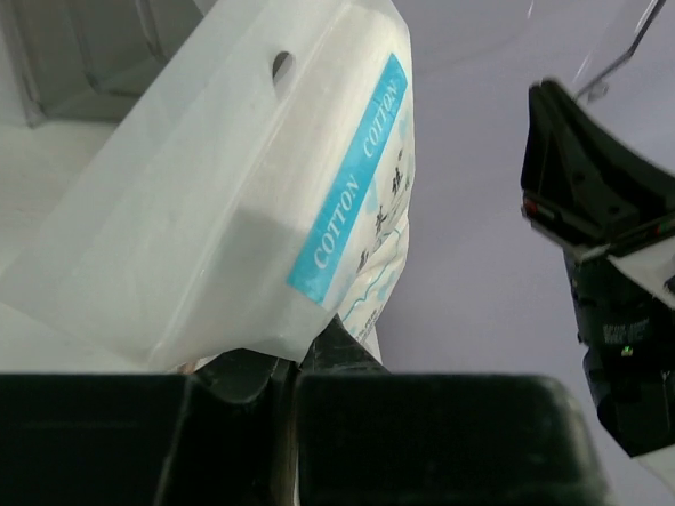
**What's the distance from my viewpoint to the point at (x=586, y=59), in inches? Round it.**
29 inches

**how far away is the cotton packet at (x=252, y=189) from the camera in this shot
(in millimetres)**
89 millimetres

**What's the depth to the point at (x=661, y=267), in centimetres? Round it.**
27 centimetres

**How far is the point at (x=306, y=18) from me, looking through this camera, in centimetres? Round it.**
10 centimetres

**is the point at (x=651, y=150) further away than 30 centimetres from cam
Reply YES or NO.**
YES

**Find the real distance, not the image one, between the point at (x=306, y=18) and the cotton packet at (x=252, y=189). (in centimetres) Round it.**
4 centimetres

